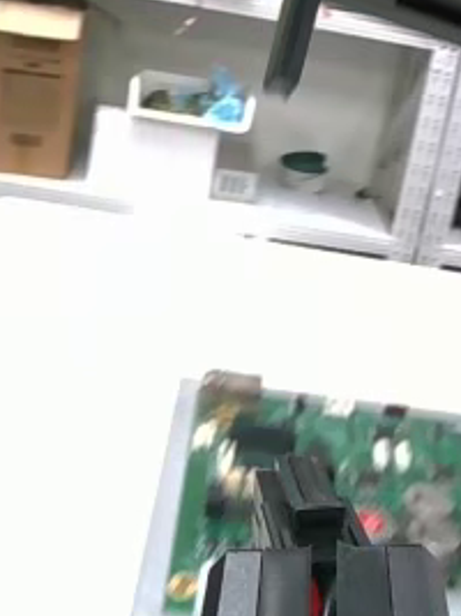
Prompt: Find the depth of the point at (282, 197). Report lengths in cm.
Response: 292.3 centimeters.

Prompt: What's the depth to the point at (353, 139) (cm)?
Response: 293.0 centimeters.

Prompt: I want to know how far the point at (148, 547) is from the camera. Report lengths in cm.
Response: 33.1 centimeters.

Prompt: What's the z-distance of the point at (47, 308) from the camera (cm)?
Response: 81.7 centimeters.

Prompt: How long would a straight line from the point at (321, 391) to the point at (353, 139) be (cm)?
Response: 229.3 centimeters.

